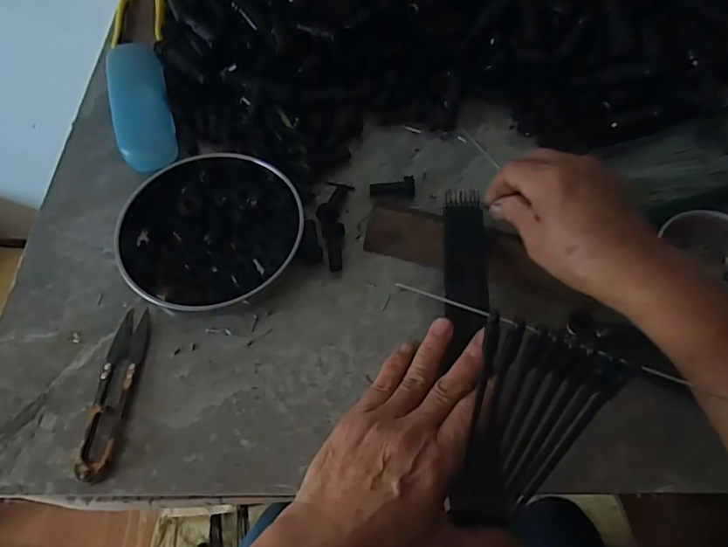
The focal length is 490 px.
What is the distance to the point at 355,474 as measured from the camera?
28.0 centimetres

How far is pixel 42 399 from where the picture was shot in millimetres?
340

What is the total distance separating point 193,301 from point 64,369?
4.09 inches

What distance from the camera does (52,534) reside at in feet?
3.291

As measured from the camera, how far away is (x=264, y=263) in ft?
1.255

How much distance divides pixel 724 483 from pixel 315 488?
25.3 cm

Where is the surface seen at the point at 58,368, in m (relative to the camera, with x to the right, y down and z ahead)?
(-0.220, 0.068, 0.352)

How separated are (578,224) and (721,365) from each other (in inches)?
4.11

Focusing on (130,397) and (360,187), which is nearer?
(130,397)

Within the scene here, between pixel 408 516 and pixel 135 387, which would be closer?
pixel 408 516

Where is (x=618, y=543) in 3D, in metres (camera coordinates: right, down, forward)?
(0.505, 0.536, 0.970)

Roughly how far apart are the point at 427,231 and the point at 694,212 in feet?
0.740

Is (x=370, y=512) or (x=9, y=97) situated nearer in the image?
(x=370, y=512)

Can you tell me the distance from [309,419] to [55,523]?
100.2 cm

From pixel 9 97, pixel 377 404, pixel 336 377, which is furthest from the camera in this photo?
pixel 9 97

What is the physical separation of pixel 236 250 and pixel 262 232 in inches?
0.97

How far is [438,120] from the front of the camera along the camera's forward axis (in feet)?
1.505

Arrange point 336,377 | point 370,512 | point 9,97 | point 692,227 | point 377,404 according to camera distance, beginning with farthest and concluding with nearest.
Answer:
point 9,97
point 692,227
point 336,377
point 377,404
point 370,512

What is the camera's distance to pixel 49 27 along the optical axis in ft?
4.792

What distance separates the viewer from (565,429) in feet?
1.081

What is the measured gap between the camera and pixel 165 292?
364 mm

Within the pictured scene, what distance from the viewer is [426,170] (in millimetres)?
437

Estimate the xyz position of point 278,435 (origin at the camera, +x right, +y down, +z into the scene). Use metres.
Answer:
(-0.057, 0.108, 0.326)
